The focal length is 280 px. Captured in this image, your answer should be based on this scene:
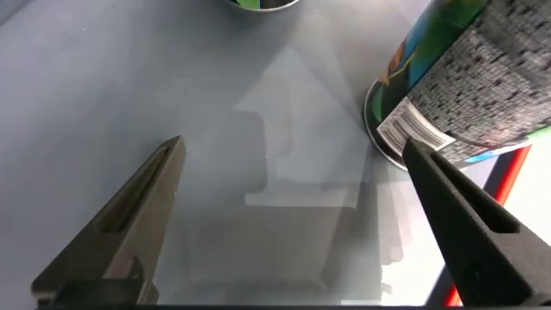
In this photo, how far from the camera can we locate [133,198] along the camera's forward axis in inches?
3.50

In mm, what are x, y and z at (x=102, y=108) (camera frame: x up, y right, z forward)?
(31, -101, 165)

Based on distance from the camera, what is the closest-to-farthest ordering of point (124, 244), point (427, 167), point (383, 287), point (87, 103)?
point (124, 244) < point (427, 167) < point (383, 287) < point (87, 103)

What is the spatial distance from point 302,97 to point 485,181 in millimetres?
108

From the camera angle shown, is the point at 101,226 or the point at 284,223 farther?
the point at 284,223

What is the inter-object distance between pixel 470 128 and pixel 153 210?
11.2 cm

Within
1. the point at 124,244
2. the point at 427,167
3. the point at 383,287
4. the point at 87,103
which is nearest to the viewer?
the point at 124,244

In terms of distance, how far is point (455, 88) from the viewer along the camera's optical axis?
0.299ft

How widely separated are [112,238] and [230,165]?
3.31 inches

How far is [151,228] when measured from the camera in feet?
0.298

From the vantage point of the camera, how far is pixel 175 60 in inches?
6.89

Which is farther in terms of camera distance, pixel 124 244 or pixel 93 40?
pixel 93 40

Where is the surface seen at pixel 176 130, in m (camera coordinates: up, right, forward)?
(0.017, -0.055, 0.160)

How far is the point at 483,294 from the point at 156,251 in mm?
99

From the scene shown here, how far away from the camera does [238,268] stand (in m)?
0.138

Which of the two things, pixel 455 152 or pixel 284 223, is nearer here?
pixel 455 152

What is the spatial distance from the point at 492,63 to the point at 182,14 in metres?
0.176

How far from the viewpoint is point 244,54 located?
17.5cm

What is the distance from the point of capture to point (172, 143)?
0.117 m

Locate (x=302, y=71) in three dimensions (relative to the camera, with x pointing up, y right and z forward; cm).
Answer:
(5.4, 1.7, 17.1)

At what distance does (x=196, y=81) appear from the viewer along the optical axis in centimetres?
17.0

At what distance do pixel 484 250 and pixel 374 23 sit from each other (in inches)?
6.06

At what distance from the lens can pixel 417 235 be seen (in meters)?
0.141
